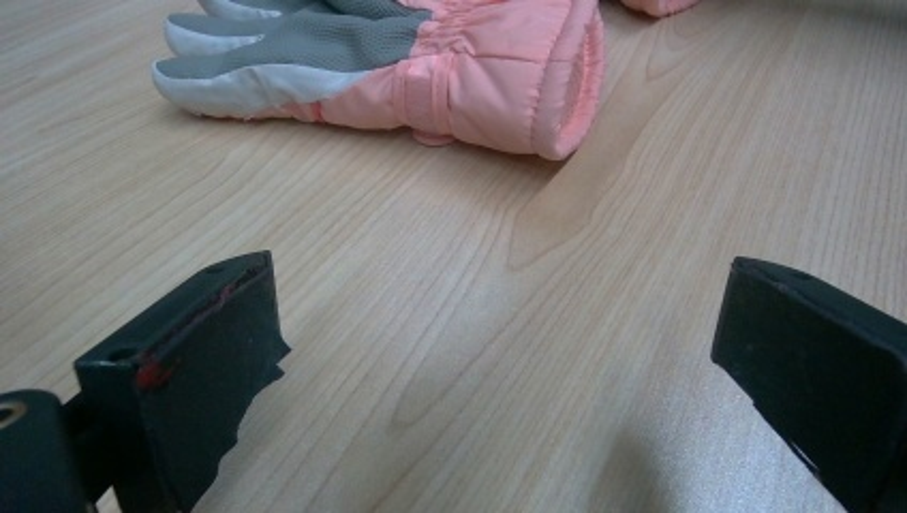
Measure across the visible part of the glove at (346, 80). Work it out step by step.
True span ≈ 19.0 cm
Opposite edges: (155, 80), (600, 80)
Span in the image = 600 - 155 = 445 px
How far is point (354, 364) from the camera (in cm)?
12.9
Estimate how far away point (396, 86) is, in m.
0.17
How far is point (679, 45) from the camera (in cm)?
23.1
